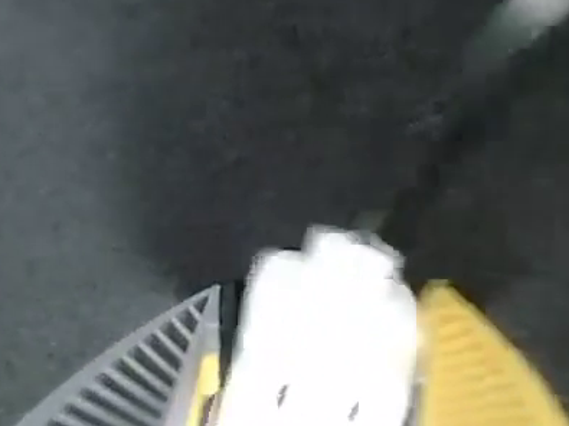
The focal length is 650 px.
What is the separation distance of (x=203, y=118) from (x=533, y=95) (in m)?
0.049

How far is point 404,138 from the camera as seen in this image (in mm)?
101

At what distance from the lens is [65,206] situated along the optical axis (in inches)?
4.16

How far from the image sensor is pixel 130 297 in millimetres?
112

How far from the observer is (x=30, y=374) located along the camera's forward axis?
4.69 inches

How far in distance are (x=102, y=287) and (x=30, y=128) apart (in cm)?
2.9

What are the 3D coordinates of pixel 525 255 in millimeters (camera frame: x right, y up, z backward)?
(39, -7, -108)

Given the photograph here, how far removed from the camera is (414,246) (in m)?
0.109

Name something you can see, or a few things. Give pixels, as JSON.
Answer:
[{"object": "dark cable", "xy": [437, 140]}, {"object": "white socket block", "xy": [314, 412]}]

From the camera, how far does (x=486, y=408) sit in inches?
3.76

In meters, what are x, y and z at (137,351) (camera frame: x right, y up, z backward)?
(-0.025, -0.023, -0.109)

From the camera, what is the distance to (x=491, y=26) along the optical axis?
0.094 meters

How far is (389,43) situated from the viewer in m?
0.096

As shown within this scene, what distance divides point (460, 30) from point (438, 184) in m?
0.024
